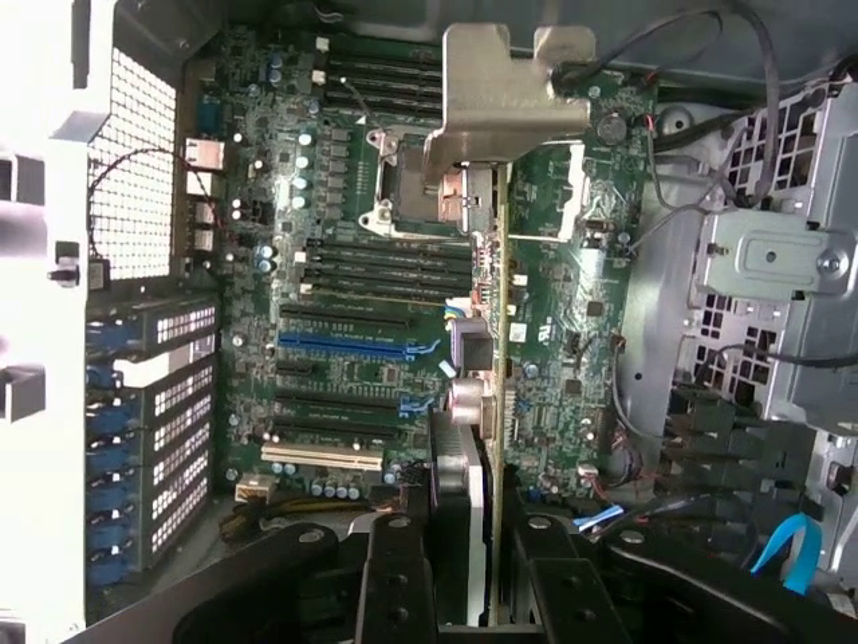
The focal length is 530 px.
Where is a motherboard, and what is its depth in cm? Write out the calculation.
Position in the image: (346, 271)
Edges: (196, 248), (622, 303)
Size in pixels = sqrt((622 - 196)^2 + (303 - 248)^2) = 430 px
Real size: about 29.6 cm
Distance from the camera = focal length * real size / size in pixels = 530 * 29.6 / 430 = 36.5 cm
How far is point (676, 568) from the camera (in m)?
0.091
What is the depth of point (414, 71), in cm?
35.0
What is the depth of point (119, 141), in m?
0.259
